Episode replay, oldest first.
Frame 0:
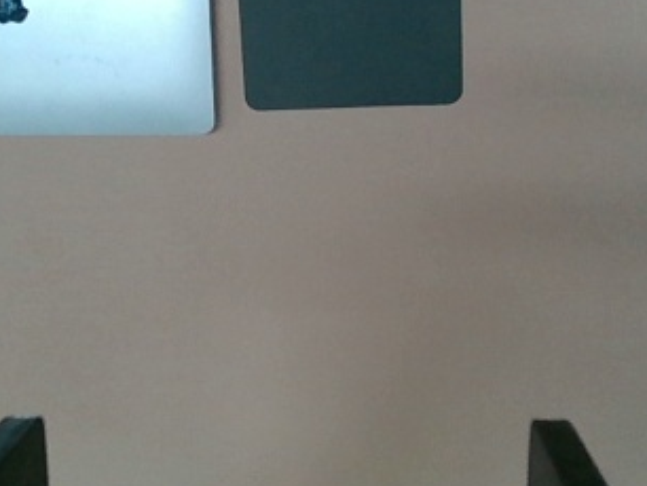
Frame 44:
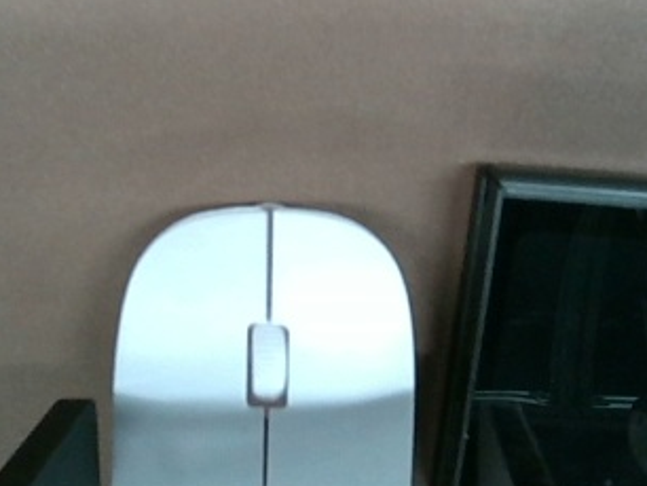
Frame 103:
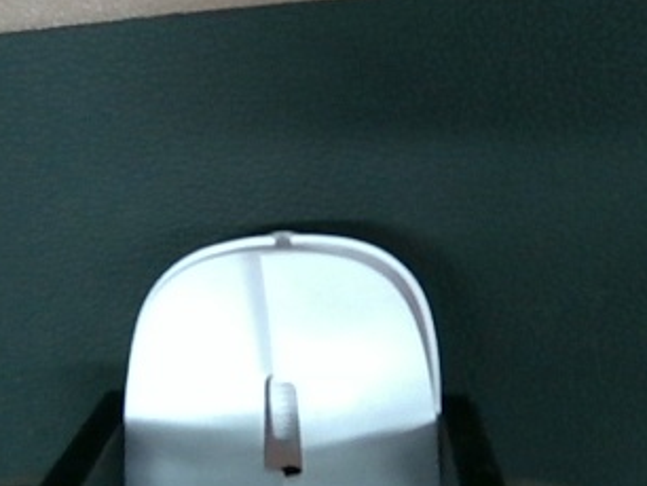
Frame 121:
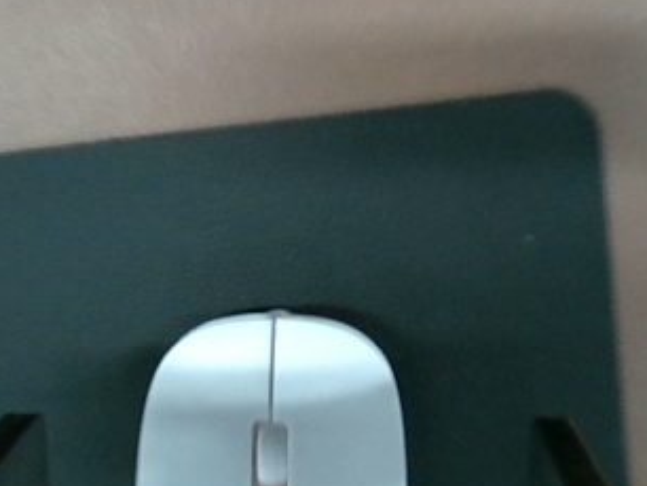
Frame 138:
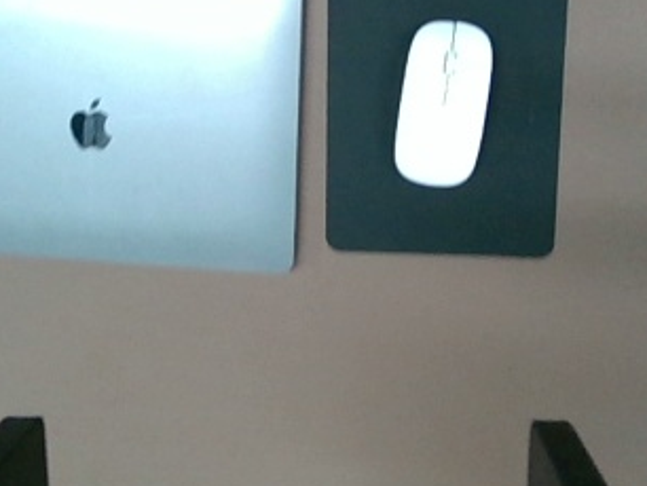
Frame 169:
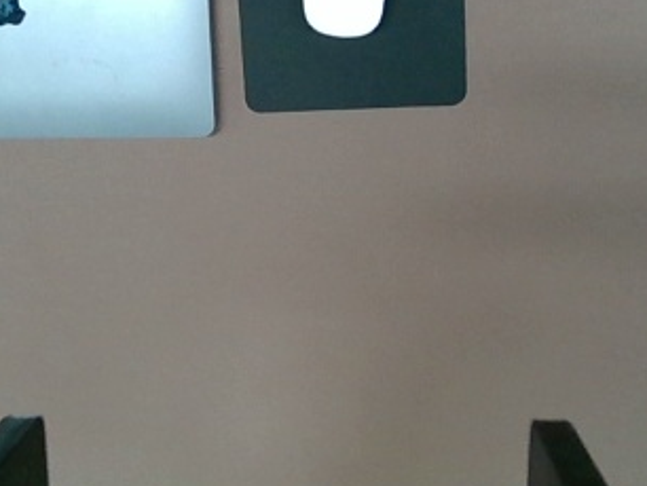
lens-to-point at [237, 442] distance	27.5 inches.
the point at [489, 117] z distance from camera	23.6 inches.
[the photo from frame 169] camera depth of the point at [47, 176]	24.9 inches.
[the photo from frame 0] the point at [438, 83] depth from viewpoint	23.7 inches.
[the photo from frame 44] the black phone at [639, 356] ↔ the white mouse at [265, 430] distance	3.0 inches.
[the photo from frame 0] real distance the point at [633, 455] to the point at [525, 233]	8.5 inches.
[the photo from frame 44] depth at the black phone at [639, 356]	6.5 inches.
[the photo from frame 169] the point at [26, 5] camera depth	23.1 inches.
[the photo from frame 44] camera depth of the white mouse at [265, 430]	6.1 inches.
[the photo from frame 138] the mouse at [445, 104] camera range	21.6 inches.
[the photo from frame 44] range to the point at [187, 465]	6.1 inches.
